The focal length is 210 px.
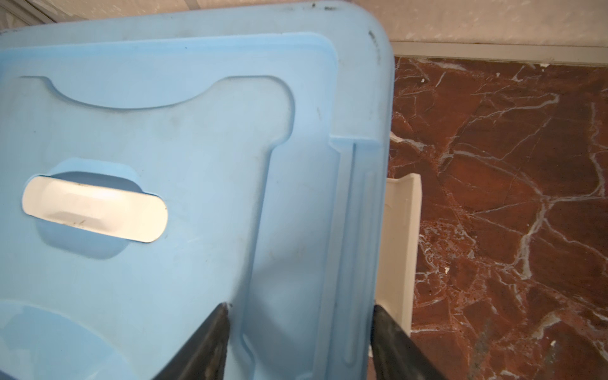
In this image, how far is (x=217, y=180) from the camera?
0.375ft

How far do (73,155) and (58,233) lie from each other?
0.047 m

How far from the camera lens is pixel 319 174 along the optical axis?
0.326 feet

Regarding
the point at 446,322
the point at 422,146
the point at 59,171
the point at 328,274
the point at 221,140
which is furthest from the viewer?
the point at 422,146

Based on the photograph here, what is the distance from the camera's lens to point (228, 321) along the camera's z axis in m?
0.090

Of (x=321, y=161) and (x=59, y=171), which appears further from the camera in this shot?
(x=59, y=171)

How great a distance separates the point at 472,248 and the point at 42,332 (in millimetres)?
358

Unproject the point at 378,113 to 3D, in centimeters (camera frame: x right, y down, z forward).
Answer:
(3.6, -3.2, 9.3)

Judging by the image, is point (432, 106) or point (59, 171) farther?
point (432, 106)

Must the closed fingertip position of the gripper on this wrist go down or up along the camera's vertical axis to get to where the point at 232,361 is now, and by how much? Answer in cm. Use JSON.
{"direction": "down", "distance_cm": 1.9}

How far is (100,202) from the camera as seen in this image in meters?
0.130

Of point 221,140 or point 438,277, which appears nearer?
point 221,140

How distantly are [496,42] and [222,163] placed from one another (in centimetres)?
37.3

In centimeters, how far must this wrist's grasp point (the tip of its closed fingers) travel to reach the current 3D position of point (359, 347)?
2.9

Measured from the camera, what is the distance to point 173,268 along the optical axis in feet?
0.374

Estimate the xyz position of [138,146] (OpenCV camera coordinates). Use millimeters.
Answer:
(-95, -26, 130)

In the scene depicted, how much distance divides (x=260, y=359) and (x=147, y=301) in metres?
0.069

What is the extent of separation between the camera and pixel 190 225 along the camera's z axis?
4.52 inches

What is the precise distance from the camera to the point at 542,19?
24.5 cm

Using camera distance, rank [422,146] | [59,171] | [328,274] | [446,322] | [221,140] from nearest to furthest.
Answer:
1. [328,274]
2. [221,140]
3. [59,171]
4. [446,322]
5. [422,146]

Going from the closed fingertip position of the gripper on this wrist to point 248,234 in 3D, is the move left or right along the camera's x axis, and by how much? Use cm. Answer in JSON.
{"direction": "left", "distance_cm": 2.2}

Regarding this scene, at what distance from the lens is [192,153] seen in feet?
0.395

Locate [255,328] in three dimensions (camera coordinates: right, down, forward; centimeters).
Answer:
(-1.8, 5.8, 9.7)

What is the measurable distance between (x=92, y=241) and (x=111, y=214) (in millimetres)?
20

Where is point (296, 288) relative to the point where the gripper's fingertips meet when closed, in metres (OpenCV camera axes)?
(0.001, -0.010, 0.001)

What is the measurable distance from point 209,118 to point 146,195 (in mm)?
56

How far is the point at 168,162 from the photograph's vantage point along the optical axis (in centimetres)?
12.3
